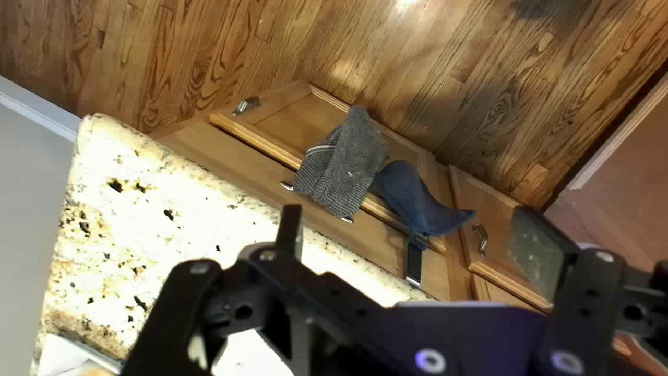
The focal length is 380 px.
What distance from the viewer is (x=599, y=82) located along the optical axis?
3.809ft

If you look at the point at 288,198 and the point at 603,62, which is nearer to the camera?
the point at 288,198

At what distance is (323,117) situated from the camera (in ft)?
3.25

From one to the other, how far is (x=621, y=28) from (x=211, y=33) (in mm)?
1264

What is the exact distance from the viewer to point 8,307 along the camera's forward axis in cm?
97.4

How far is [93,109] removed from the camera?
1506 millimetres

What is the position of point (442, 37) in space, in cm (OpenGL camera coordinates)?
(33.2, 47.1, -119.2)

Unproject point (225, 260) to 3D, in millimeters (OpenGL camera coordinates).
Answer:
(-146, -95, -508)

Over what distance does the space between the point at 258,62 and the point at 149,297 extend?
38.03 inches

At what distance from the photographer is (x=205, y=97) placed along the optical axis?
55.25 inches

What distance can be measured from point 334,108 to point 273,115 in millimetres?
332

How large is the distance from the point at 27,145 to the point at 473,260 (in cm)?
158.5

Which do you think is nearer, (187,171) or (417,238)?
(187,171)

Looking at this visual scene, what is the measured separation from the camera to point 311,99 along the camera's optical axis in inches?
42.27

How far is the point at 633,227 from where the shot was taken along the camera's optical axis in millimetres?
840

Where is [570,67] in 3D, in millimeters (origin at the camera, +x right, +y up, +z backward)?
(709, 368, -1159)

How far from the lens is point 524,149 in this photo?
127.6 centimetres

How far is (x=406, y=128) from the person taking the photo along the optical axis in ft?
4.33

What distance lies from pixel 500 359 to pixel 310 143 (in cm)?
74.0

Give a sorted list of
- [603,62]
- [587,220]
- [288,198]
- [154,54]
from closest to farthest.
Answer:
[288,198] → [587,220] → [603,62] → [154,54]

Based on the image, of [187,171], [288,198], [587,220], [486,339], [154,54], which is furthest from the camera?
[154,54]

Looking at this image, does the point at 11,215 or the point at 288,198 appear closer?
the point at 288,198

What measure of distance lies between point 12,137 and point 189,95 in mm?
665
